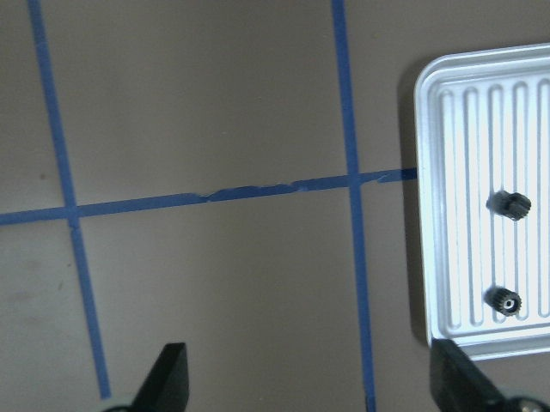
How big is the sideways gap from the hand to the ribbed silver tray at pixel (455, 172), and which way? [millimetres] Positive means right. +138
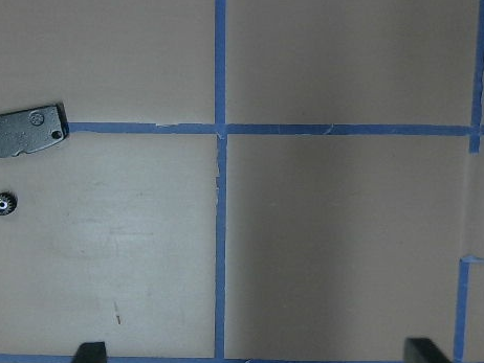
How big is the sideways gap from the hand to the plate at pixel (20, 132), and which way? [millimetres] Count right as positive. -200
